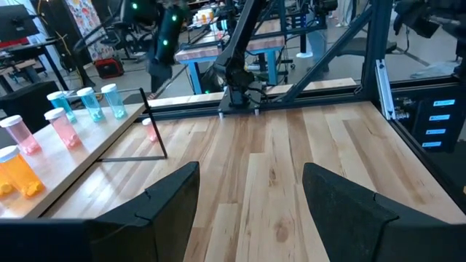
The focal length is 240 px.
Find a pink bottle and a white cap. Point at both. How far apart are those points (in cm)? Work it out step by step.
Pink bottle: pixel (55, 116), depth ≈ 35.7 cm
White cap: pixel (15, 120), depth ≈ 36.3 cm
Offset across the image ≈ 6.7 cm
Depth offset = 36.3 - 35.7 = 0.6 cm
Straight-line distance = sqrt(offset across the image^2 + depth offset^2) = sqrt(6.7^2 + 0.6^2) = 6.7 cm
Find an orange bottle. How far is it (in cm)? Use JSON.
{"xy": [15, 167], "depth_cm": 27.1}
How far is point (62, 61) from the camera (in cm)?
393.3
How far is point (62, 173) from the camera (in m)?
0.32
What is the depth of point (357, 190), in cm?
7.7
